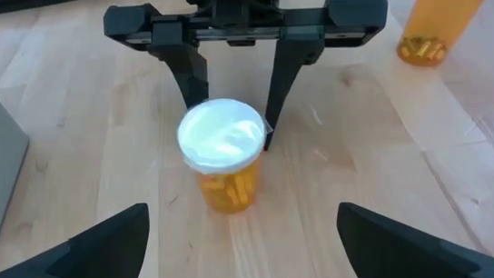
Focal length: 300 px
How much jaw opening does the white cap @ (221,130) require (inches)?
Somewhere near 1.8 inches.
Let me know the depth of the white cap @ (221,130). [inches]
6.1 inches.
